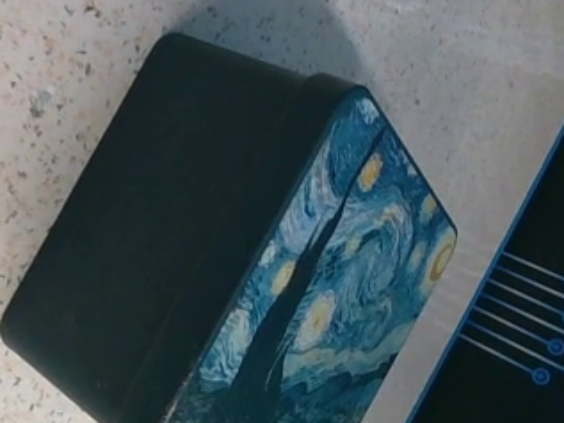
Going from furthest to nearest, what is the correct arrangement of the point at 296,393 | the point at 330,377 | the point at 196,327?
the point at 330,377
the point at 296,393
the point at 196,327

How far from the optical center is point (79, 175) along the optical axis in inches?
8.89

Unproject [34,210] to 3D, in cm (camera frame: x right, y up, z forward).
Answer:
(-8.0, 0.0, 21.6)

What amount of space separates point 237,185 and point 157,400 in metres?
0.064

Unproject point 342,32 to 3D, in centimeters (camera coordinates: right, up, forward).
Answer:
(2.8, 8.4, 33.0)

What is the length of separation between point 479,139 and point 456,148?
0.150 feet

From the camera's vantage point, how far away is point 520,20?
53.9 cm

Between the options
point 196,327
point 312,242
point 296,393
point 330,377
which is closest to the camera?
point 196,327

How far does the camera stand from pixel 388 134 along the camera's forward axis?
0.748 feet

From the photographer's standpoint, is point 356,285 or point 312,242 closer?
point 312,242

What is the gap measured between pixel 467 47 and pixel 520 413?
0.477m

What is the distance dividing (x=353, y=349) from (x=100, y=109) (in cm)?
14.0

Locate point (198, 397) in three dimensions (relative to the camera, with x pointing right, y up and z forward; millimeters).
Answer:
(-24, -53, 195)

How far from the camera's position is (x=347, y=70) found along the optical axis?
13.76 inches

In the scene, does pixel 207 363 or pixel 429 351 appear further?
pixel 429 351

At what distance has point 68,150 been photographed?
0.218 meters

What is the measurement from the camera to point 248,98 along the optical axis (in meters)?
0.208

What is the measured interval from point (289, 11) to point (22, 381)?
0.179m

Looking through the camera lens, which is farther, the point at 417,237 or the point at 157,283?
the point at 417,237

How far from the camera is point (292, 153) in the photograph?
0.640 ft

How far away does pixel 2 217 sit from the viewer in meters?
0.207

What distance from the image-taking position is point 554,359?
791mm

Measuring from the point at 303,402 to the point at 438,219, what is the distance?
99 mm
